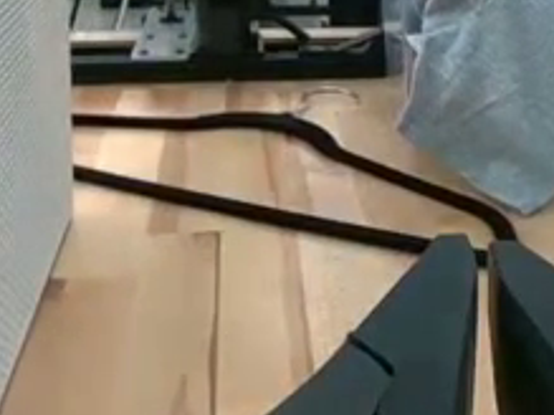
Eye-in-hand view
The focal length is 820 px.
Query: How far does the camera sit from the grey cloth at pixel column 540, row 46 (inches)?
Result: Maybe 21.1 inches.
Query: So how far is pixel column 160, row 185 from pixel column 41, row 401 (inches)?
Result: About 7.5 inches.
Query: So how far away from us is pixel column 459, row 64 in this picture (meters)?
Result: The depth is 0.550 meters.
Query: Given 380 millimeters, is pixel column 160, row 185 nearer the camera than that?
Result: No.
